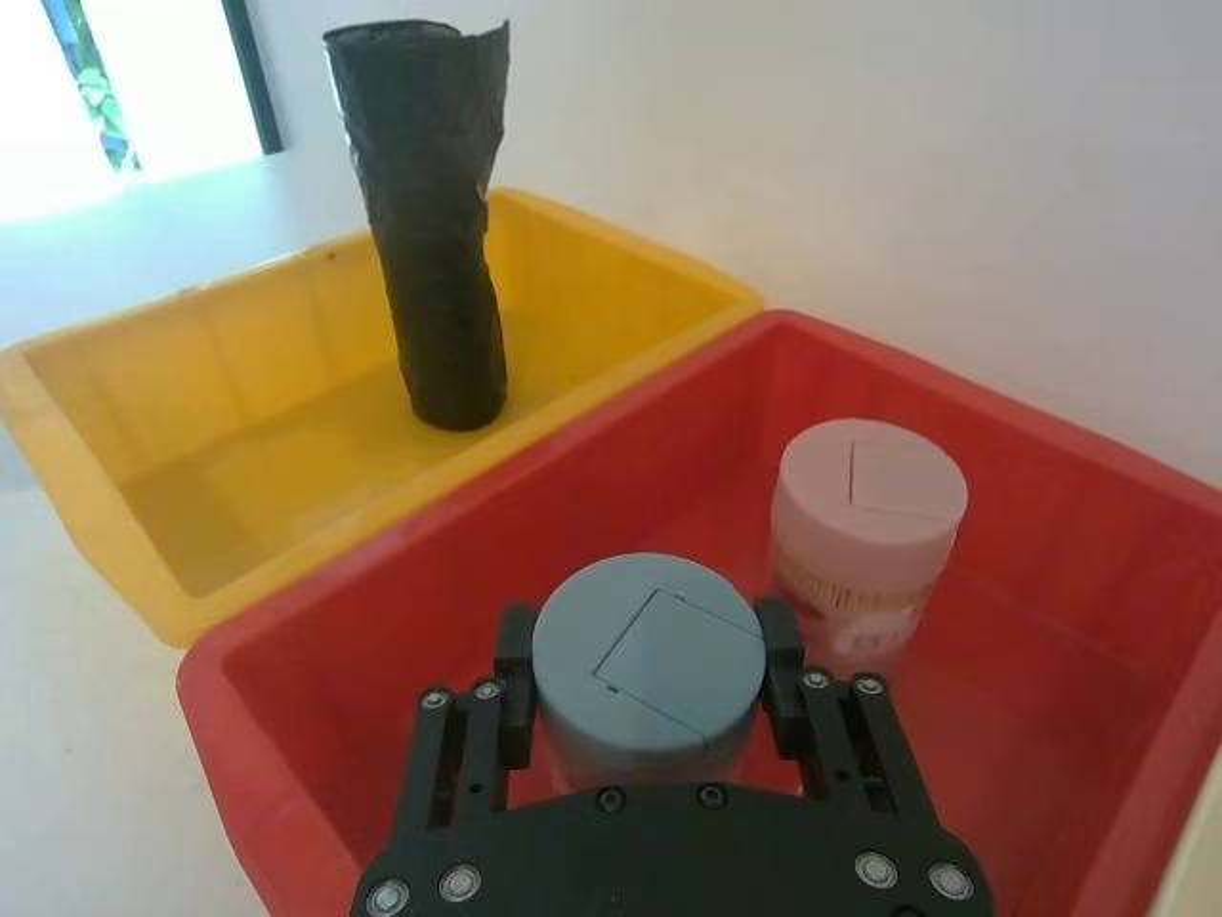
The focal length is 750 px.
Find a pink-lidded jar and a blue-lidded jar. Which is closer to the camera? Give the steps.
Pink-lidded jar: at (865, 518), depth ~ 18.8 cm
Blue-lidded jar: at (646, 654), depth ~ 15.8 cm
Depths: 15.8 < 18.8
Answer: blue-lidded jar
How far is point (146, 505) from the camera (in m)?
0.307
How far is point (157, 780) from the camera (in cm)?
22.3
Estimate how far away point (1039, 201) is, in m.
0.275
